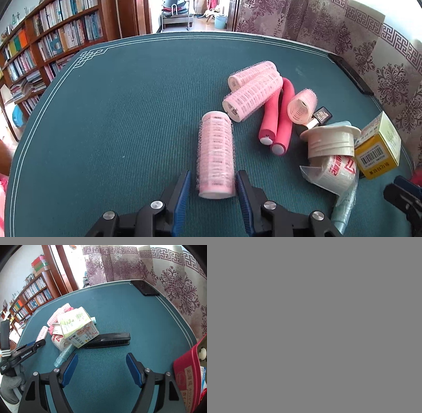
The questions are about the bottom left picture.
Width of the black comb at pixel 110,340 please. -> 2.8 cm
Compare the depth of the black comb at pixel 110,340 and the yellow-and-white medicine box at pixel 77,327. Which is farther? -> The black comb
What's the range from the camera to the pale blue tube at pixel 64,354? -> 14.9 cm
What's your best estimate of how long the black comb at pixel 110,340 is? -> 8.1 cm
